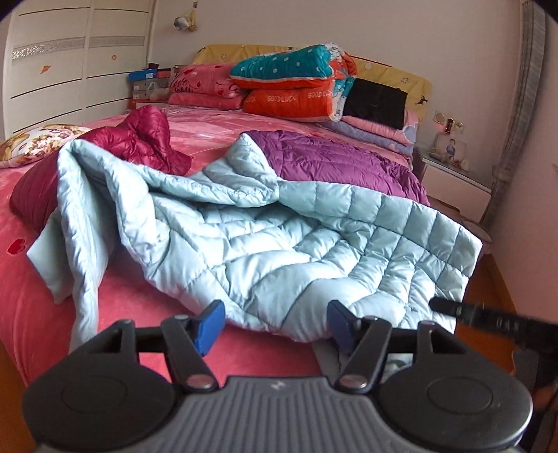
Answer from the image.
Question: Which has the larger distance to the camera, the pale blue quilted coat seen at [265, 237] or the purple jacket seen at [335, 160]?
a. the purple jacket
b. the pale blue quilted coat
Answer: a

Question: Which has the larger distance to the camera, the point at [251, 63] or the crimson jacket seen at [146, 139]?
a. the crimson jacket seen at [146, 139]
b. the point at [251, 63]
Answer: b

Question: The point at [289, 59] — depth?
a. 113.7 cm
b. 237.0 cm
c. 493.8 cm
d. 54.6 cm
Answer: a

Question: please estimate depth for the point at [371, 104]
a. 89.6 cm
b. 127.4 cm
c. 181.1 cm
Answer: b

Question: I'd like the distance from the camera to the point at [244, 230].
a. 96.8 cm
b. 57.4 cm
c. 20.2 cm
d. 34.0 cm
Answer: d

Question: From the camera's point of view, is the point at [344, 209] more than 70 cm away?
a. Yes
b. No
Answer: b

